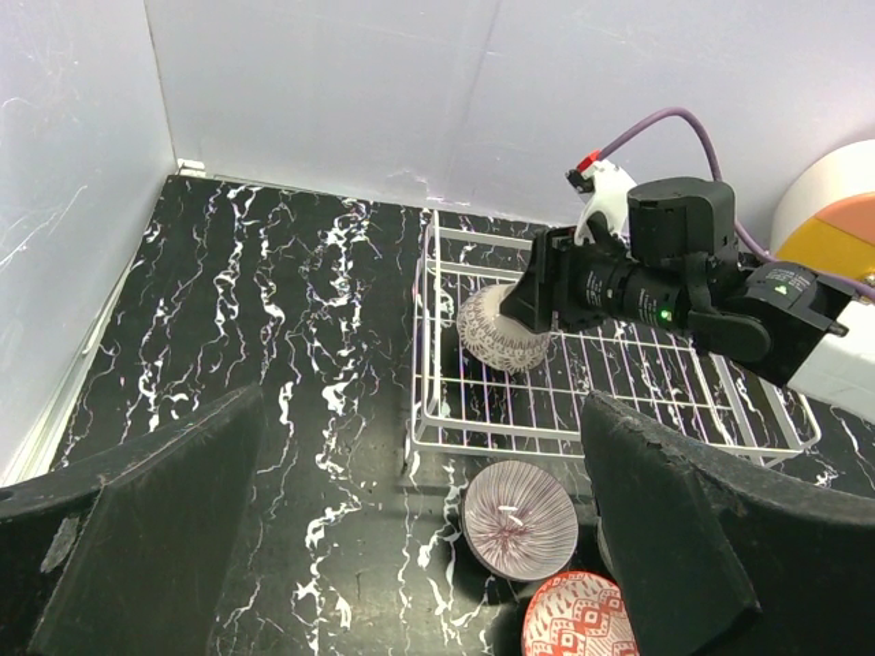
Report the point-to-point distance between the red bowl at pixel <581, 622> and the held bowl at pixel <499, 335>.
11 inches
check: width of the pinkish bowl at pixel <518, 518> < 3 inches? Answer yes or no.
No
